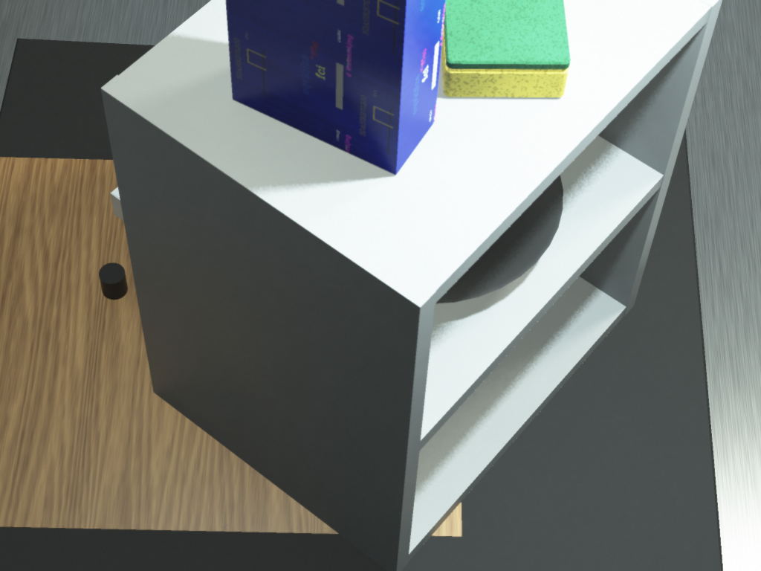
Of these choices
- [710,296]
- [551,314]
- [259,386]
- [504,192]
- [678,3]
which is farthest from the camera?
[710,296]

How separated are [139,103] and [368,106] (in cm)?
13.2

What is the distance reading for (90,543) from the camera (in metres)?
1.03

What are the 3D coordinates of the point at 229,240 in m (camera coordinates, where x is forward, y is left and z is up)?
(0.857, 0.081, 0.024)

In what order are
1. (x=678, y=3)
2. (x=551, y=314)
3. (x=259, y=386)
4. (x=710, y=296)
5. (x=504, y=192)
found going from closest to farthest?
1. (x=504, y=192)
2. (x=678, y=3)
3. (x=259, y=386)
4. (x=551, y=314)
5. (x=710, y=296)

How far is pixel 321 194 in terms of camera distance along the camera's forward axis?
803mm

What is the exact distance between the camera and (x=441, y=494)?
104.6 centimetres

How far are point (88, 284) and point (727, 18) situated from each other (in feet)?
4.13

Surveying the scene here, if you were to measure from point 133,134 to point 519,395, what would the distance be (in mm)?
367

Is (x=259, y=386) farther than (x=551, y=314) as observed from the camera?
No

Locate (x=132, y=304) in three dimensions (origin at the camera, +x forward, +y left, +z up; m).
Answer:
(1.138, 0.177, -0.014)

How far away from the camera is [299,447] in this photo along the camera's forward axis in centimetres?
98.7

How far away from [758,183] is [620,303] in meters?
0.91

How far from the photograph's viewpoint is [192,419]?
1.08 metres

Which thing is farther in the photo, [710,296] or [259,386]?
[710,296]

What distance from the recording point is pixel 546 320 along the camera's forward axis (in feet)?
3.69

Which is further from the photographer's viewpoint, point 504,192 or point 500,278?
point 500,278

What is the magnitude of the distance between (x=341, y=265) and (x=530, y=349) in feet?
1.14

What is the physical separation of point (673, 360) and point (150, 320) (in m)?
0.37

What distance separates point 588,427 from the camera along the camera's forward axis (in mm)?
1092

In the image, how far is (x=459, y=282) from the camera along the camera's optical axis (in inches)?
37.08

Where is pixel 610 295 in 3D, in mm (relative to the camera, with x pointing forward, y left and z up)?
(1138, -164, -7)

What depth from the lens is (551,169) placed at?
2.679 ft
